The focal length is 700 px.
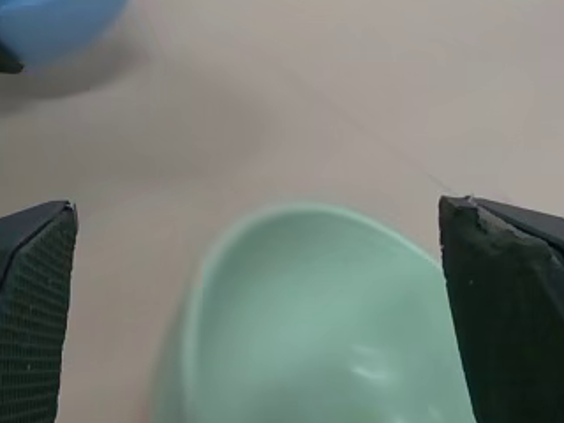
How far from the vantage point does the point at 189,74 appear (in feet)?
1.248

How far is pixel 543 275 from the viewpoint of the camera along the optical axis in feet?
0.252

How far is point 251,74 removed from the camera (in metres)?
0.399

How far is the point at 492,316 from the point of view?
0.088 meters

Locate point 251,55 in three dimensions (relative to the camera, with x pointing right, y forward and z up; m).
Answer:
(-0.019, 0.415, 0.094)

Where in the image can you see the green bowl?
[344, 393]

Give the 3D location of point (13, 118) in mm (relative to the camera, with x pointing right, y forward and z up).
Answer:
(-124, 307, 42)

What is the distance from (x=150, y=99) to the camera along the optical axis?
35.2cm

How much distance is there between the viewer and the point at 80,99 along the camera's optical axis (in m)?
0.334

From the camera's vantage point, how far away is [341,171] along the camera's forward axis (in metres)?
0.353

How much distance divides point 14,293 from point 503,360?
2.20 inches

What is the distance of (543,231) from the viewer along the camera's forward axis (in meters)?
0.083

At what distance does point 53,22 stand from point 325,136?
0.152m
